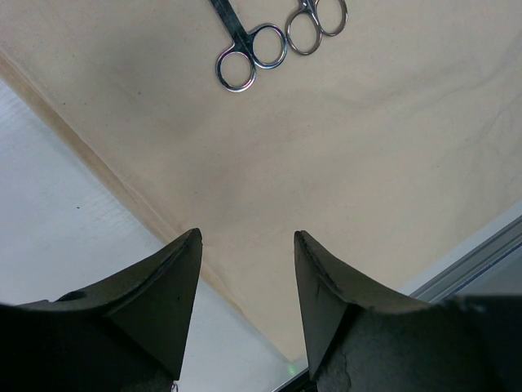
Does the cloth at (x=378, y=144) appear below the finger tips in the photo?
no
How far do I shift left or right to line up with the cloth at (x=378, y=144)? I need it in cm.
right: 10.8 cm
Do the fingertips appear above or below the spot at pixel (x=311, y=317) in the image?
above
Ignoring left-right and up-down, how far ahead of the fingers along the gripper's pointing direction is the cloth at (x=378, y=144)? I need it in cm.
13.7 cm
